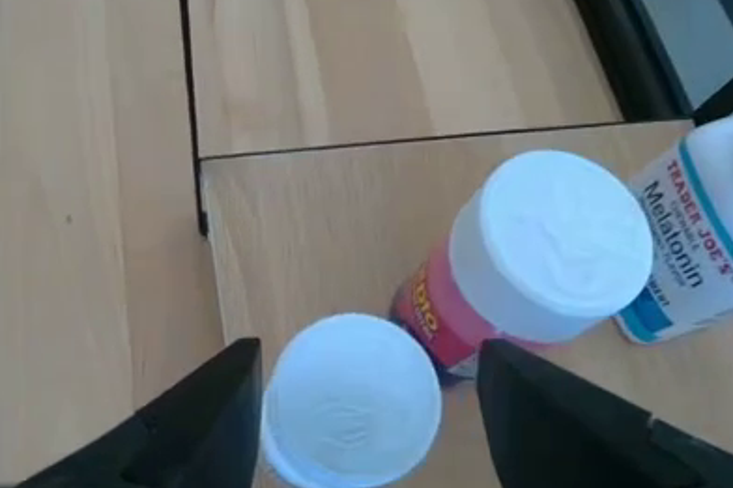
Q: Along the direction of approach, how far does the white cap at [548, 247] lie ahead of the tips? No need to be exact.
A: Approximately 18 millimeters.
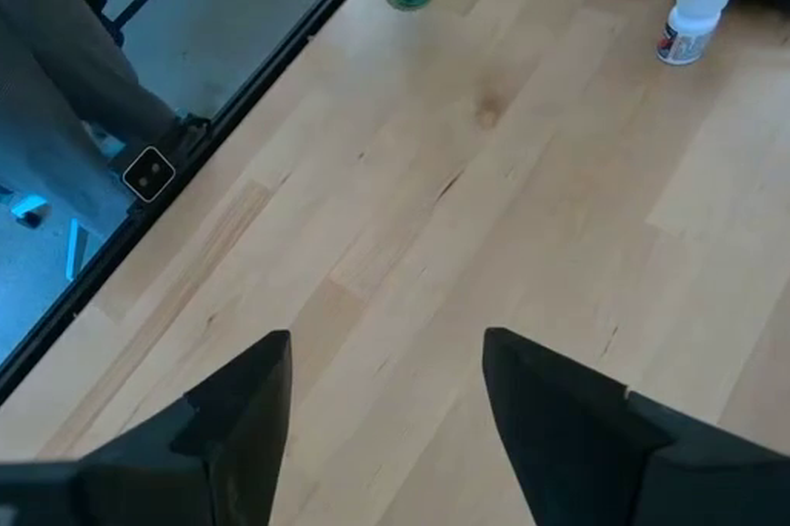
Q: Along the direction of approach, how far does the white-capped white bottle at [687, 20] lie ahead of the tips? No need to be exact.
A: Approximately 339 millimeters.
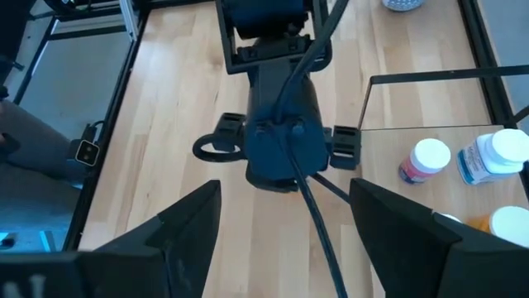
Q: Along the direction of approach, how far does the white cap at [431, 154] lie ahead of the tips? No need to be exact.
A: Approximately 192 millimeters.
